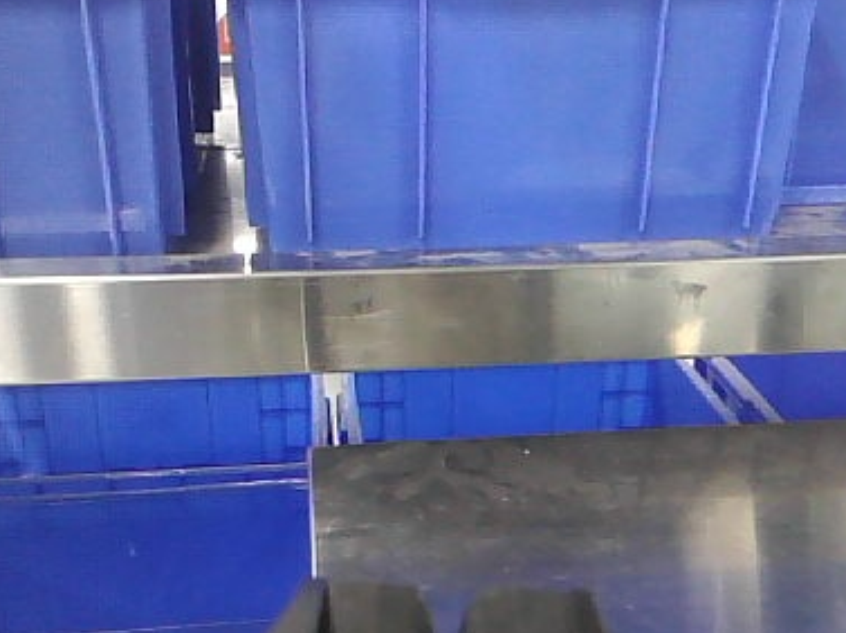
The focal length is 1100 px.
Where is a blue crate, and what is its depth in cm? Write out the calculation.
Position in the image: (447, 95)
Opposite edges: (238, 89), (799, 89)
Apparent span = 799 − 238 = 561 px
Actual span ≈ 32.0 cm
Distance from the camera = focal length × actual span ÷ apparent span = 1100 × 32.0 ÷ 561 = 62.7 cm
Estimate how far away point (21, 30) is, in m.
0.564
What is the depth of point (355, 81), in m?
0.608
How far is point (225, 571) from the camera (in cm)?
114.2
